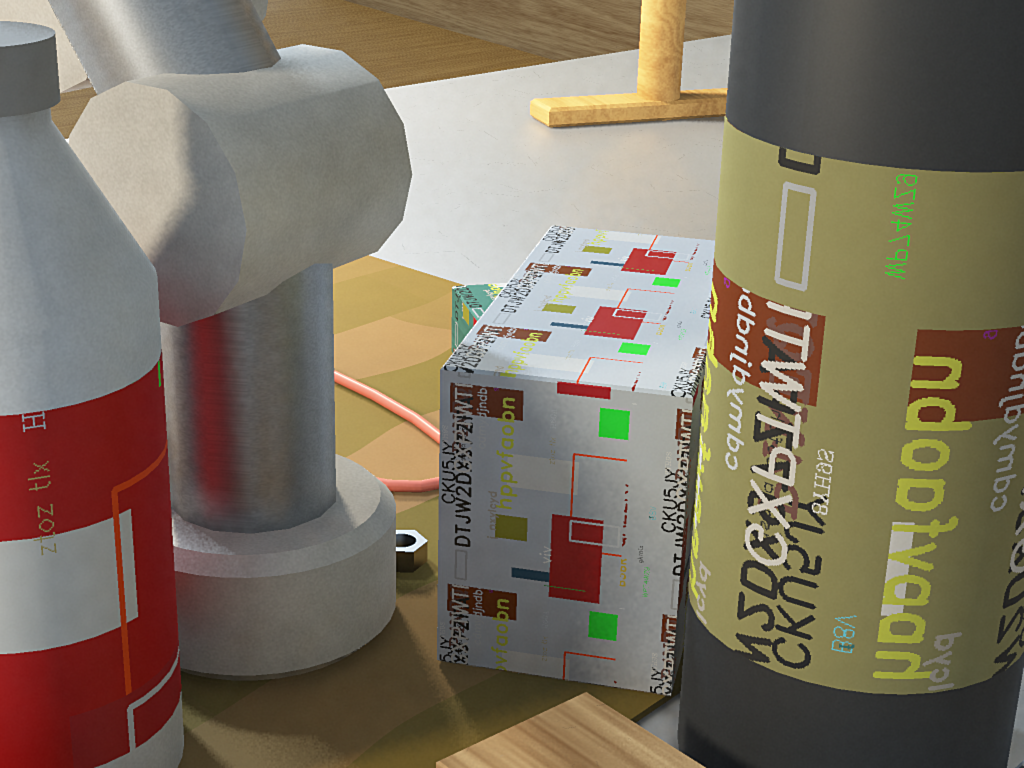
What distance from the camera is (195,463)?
39.5 cm

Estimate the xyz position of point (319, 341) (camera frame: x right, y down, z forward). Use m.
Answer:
(-0.046, -0.010, 0.391)

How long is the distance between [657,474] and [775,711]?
0.207 feet

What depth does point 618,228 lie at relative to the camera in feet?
2.565

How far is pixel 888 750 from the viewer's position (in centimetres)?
33.9

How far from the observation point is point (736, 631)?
34.6 cm

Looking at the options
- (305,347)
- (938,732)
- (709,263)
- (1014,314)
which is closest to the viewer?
(1014,314)

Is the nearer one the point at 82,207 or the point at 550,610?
the point at 82,207

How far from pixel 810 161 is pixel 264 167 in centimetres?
12.1

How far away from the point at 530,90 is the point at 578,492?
726mm

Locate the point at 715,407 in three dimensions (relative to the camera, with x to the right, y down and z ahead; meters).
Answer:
(0.043, 0.005, 0.341)

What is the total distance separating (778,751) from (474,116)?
701 mm

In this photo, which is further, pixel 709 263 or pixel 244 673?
pixel 709 263

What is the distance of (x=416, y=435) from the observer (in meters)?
0.542

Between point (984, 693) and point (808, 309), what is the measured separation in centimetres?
9.5

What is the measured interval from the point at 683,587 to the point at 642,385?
5.7 cm

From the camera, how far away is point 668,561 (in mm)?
385

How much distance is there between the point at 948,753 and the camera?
1.122 feet

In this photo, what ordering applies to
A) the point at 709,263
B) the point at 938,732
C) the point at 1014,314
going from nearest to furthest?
1. the point at 1014,314
2. the point at 938,732
3. the point at 709,263

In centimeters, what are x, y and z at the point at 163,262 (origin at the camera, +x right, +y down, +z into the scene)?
(-7.9, -2.7, 36.6)

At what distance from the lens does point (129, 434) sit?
324 mm

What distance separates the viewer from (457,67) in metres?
4.307

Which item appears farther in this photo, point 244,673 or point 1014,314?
point 244,673
